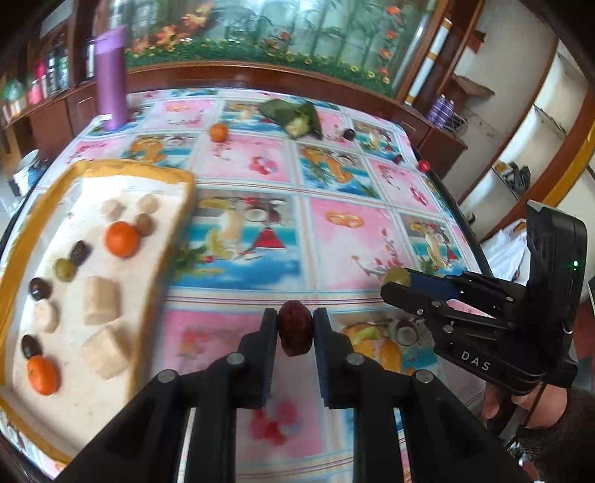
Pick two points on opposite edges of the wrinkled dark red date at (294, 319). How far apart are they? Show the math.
True size ≈ 3.0 cm
Edges: (291, 300), (300, 355)
Size in the image = sqrt((300 - 291)^2 + (355 - 300)^2) = 56 px
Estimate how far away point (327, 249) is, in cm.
24.5
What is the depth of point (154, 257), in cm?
18.6
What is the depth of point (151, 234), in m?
0.198
